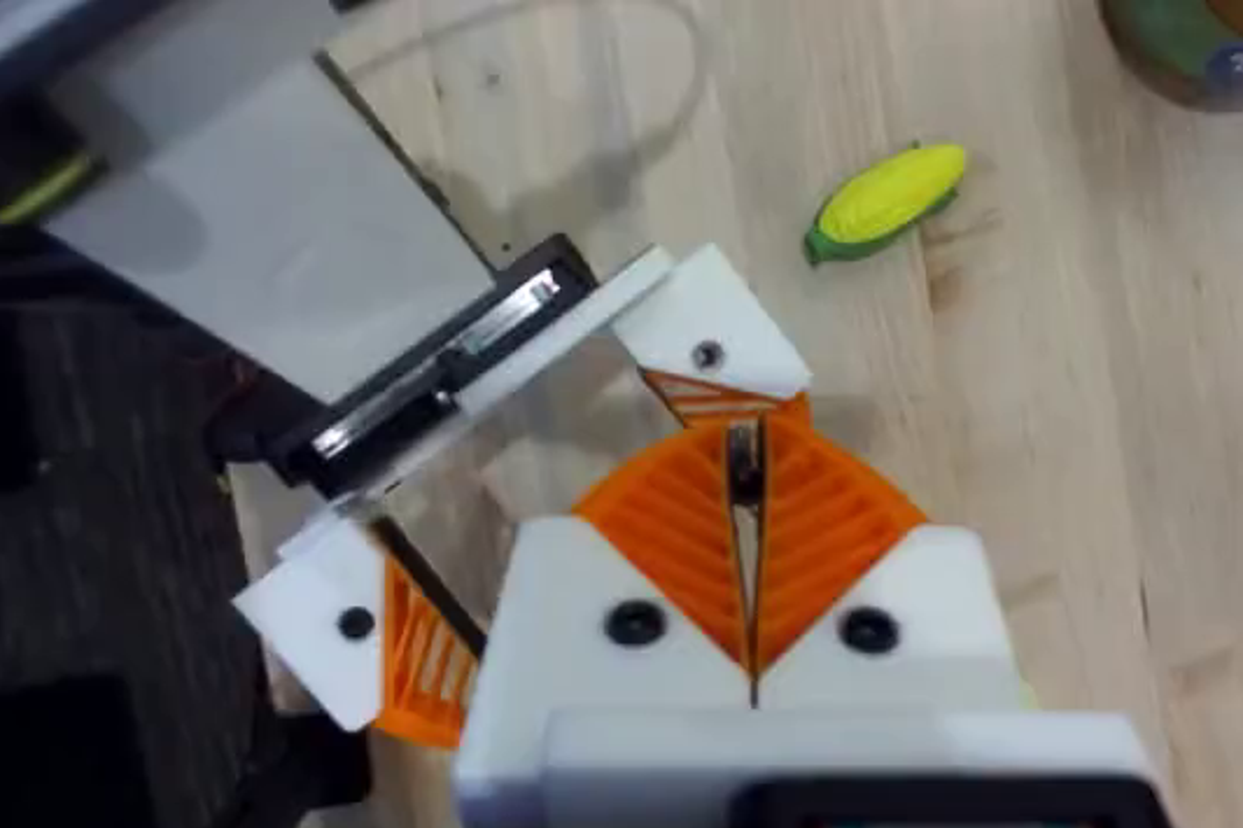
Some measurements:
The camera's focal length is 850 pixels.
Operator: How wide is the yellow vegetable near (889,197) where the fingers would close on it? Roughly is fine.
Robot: 4 centimetres wide.
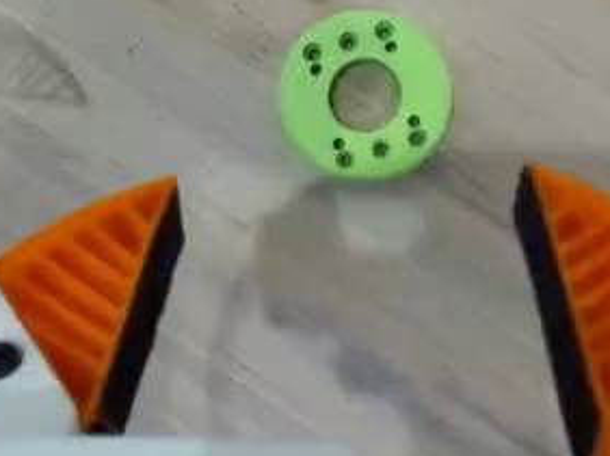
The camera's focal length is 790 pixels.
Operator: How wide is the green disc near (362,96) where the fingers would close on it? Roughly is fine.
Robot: 9 centimetres wide.
